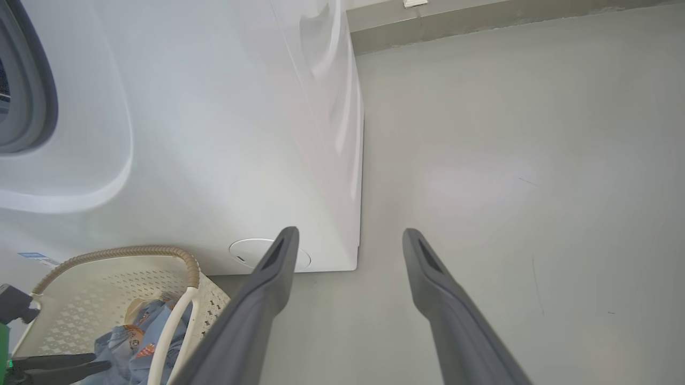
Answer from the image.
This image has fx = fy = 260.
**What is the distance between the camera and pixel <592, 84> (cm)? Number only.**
52.1

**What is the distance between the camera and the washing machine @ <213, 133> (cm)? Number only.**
19.0

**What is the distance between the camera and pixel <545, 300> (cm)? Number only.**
31.0

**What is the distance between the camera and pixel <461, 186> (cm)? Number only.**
44.5

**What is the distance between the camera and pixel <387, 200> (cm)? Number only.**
46.3

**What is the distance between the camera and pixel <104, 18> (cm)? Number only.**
13.2

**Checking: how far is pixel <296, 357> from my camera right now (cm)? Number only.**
33.9

